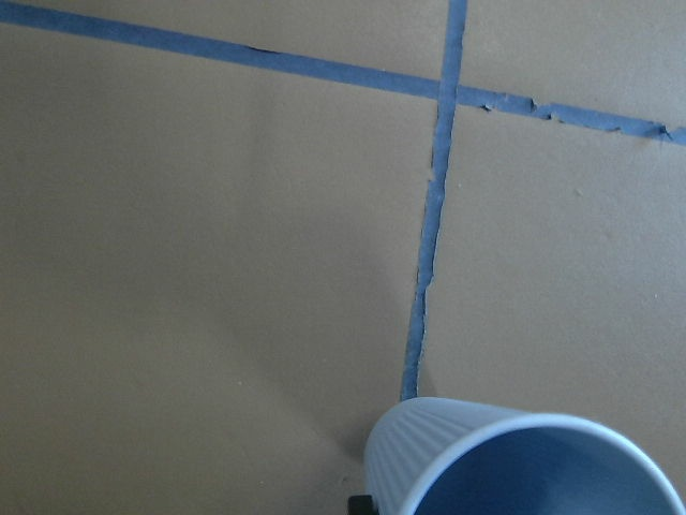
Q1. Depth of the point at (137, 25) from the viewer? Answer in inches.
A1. 9.4 inches

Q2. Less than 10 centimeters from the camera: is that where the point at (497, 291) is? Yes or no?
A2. no

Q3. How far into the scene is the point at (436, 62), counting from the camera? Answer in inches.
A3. 10.3 inches

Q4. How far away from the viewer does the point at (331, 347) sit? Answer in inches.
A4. 9.9 inches

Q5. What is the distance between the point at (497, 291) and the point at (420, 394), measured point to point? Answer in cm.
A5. 6.8 centimeters

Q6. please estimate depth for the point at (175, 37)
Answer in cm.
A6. 24.1 centimeters

